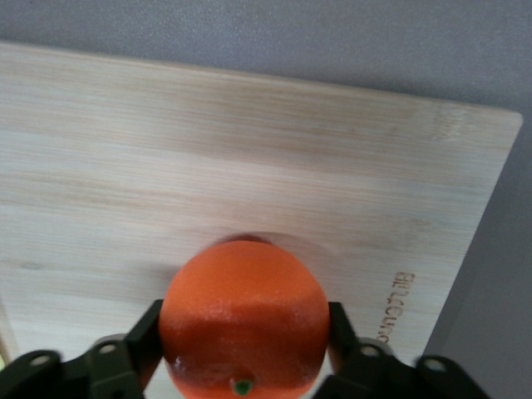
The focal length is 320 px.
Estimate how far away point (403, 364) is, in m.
0.111
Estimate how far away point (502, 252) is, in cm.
17.6
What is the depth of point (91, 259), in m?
0.167
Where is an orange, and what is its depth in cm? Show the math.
Location: (244, 315)
Edges: (160, 319), (328, 319)
Size in pixels = 328 - 160 = 168 px
Real size ≈ 6.7 cm
Distance from the camera = focal length * real size / size in pixels = 320 * 6.7 / 168 = 12.8 cm
